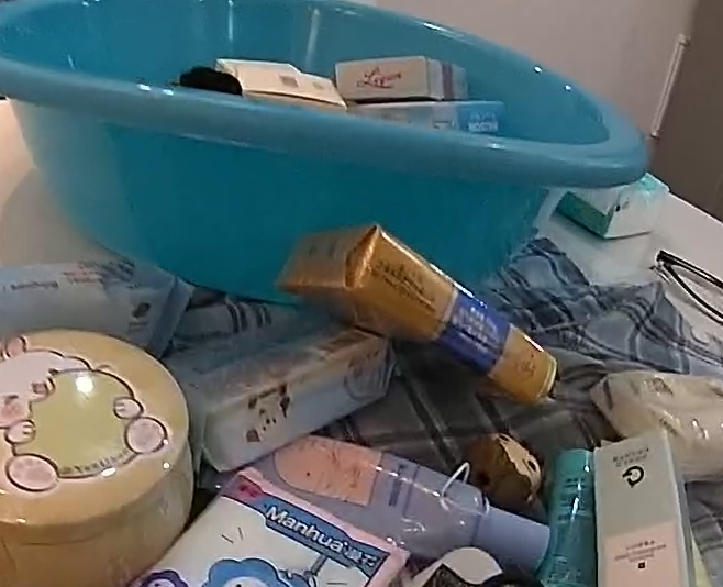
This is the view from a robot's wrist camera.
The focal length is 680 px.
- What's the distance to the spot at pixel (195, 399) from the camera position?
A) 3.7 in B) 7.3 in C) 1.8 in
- B
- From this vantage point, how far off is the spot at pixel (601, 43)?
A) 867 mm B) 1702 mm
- B
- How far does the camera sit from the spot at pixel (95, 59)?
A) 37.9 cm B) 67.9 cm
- A
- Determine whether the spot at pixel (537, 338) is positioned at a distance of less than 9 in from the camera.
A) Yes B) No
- B
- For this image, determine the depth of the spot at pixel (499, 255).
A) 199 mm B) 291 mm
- B
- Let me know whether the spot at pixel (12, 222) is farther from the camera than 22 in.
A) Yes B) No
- B
